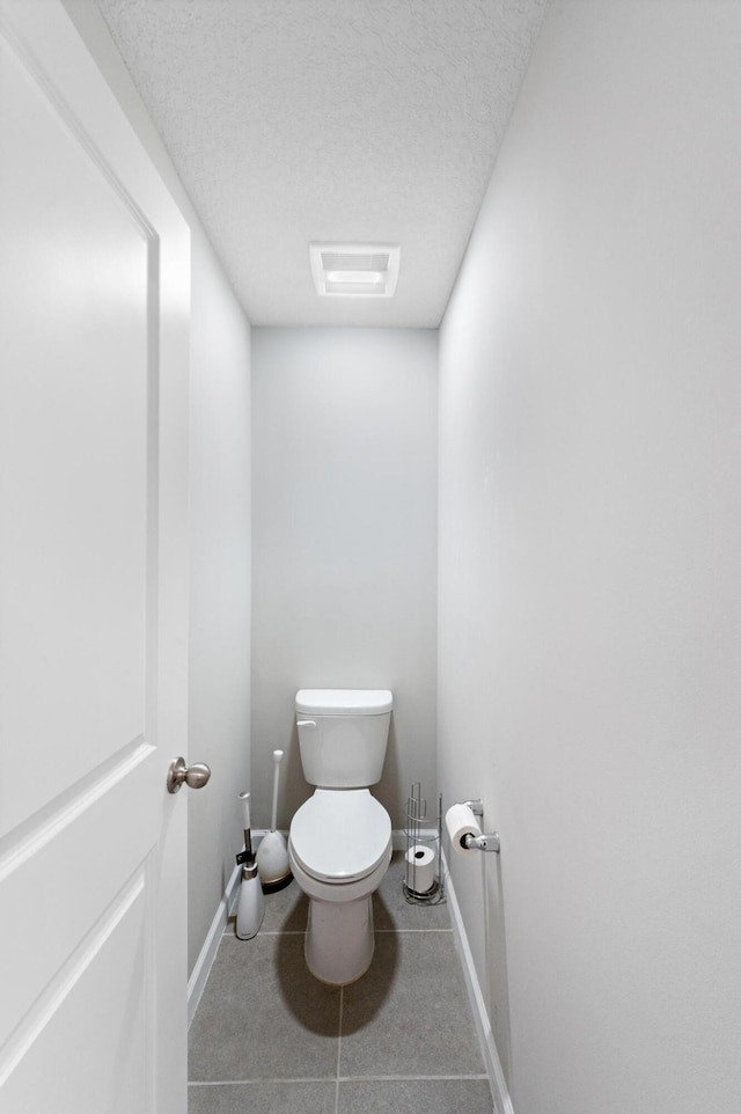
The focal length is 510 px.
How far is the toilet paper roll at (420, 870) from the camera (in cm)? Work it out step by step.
Edges: (420, 844), (421, 896)
Actual size ≈ 20.1 cm
Size in pixels = √((421 - 420)² + (896 - 844)²) = 52 px
Distance = focal length × actual size / size in pixels = 510 × 20.1 / 52 = 197.1 cm
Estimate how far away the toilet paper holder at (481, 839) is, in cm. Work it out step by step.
Edges: (478, 800), (478, 851)
Actual size ≈ 12.3 cm
Size in pixels = 851 - 800 = 51 px
Distance = focal length × actual size / size in pixels = 510 × 12.3 / 51 = 123.0 cm
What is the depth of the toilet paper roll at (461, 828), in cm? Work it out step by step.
Edges: (454, 805), (469, 850)
Actual size ≈ 12.0 cm
Size in pixels = √((469 - 454)² + (850 - 805)²) = 47 px
Distance = focal length × actual size / size in pixels = 510 × 12.0 / 47 = 130.2 cm
